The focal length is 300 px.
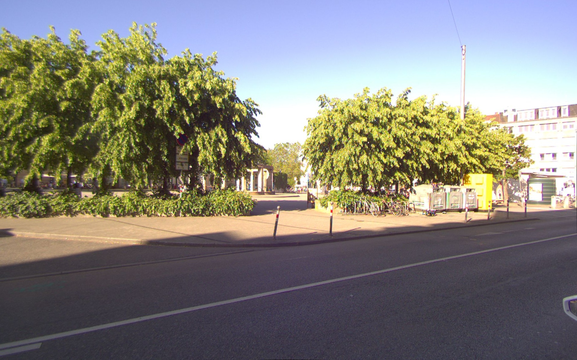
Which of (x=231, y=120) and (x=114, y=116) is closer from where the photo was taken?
(x=114, y=116)

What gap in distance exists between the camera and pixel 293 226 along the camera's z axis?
11101 millimetres

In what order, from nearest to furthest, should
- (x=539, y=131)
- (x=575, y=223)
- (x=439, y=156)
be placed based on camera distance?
(x=575, y=223) < (x=439, y=156) < (x=539, y=131)

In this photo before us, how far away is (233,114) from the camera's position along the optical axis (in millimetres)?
13732

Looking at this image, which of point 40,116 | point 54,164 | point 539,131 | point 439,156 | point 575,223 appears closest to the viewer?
point 40,116

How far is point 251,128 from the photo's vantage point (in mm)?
15473

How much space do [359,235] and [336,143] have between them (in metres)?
8.82

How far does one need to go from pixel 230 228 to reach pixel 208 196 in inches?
191

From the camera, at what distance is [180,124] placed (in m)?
12.9

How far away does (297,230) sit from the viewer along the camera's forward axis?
10.1m

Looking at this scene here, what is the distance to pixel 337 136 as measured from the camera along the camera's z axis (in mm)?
16208

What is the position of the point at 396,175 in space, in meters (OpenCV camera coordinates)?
(6.20, -0.36, 17.29)

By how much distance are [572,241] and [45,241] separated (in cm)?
1438

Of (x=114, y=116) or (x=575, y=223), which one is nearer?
(x=114, y=116)

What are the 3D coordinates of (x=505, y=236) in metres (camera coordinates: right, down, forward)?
(6.85, 1.67, 9.43)

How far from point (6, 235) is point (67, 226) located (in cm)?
142

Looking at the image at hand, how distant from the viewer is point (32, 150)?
38.6 ft

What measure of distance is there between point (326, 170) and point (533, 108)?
260 ft

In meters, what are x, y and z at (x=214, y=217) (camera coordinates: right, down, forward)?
(-3.30, 1.47, 12.78)

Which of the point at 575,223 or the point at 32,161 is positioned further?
the point at 575,223

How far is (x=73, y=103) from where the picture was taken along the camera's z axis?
39.6 feet

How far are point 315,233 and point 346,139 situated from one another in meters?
7.49

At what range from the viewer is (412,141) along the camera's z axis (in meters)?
16.9
